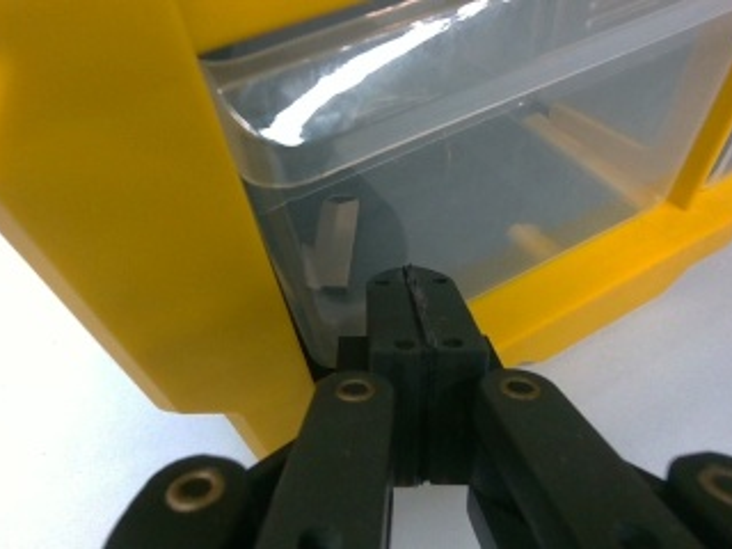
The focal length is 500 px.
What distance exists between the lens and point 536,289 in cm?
13.0

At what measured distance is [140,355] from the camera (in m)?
0.066

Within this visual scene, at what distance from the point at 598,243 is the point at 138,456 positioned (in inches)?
5.51

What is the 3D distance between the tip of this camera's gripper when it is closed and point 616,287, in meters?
0.059

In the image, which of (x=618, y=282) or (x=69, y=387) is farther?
(x=69, y=387)

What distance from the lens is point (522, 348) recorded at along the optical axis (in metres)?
0.127

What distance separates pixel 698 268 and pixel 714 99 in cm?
6.1

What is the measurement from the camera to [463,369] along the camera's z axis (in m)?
0.074

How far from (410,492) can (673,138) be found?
107mm

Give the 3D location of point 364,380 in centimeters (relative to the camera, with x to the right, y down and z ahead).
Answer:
(0.0, 1.5, 6.9)

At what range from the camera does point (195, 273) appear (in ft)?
0.202

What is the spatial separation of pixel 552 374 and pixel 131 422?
0.398 ft

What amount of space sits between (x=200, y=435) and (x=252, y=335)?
7.8 centimetres

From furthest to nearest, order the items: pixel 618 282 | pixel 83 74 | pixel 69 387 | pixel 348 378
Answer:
pixel 69 387 → pixel 618 282 → pixel 348 378 → pixel 83 74

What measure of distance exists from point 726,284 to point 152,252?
0.553 feet

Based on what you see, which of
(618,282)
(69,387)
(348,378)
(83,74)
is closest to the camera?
(83,74)

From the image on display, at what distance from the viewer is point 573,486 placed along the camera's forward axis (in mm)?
51

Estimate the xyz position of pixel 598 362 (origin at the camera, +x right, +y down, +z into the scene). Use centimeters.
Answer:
(6.6, 2.5, 14.1)

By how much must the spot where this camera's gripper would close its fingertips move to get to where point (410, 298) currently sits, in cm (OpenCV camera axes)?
(-0.2, -0.2, -2.6)

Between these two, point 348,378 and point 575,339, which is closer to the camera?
point 348,378

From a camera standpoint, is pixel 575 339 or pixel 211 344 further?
pixel 575 339

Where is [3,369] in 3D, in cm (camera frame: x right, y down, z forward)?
(-11.7, 3.1, 15.8)

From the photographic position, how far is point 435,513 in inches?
4.62

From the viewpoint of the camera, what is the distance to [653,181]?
13.3cm

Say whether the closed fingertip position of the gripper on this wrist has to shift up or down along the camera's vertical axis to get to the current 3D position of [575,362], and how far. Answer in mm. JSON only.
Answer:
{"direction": "down", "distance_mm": 19}

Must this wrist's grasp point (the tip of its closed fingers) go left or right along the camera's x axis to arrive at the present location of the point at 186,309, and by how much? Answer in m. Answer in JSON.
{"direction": "left", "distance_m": 0.034}

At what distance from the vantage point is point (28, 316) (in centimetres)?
17.3
